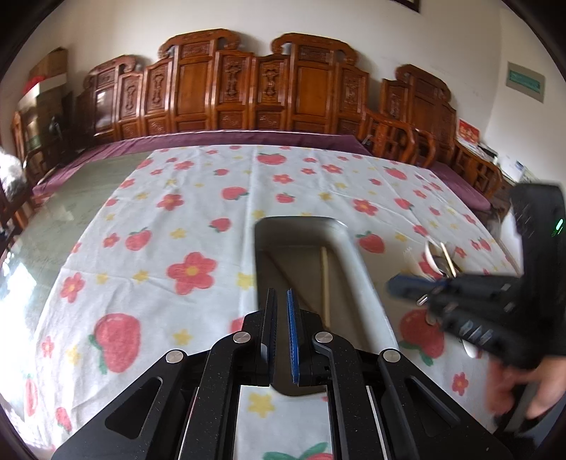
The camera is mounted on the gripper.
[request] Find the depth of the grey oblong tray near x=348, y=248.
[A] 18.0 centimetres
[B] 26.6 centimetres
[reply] [B]
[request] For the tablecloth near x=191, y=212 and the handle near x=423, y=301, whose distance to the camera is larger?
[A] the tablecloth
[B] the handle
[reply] [A]
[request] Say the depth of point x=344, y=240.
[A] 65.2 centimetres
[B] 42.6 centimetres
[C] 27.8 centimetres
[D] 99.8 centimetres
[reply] [C]
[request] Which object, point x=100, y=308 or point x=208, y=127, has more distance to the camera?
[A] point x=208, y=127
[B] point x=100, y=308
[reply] [A]
